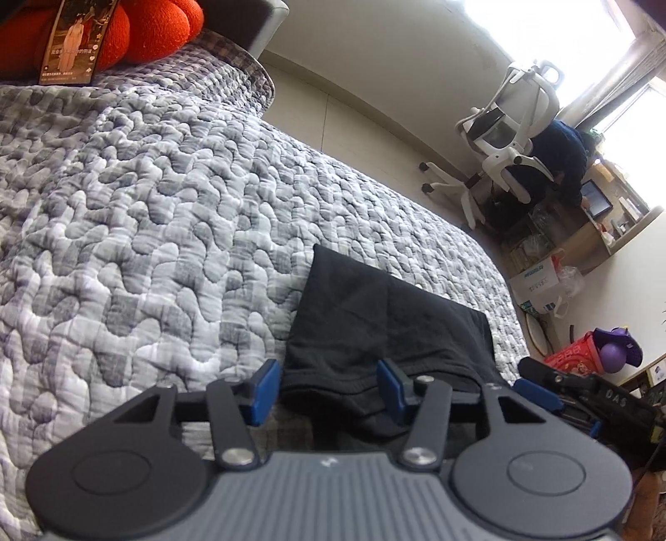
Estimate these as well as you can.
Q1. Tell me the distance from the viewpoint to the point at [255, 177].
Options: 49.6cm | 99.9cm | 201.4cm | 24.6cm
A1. 24.6cm

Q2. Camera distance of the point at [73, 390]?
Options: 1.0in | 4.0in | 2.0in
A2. 4.0in

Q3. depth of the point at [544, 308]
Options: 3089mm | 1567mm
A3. 1567mm

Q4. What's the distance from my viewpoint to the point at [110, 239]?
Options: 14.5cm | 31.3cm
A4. 14.5cm

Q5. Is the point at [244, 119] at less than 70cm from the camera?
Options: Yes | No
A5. Yes

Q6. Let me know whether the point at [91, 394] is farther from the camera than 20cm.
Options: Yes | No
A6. No

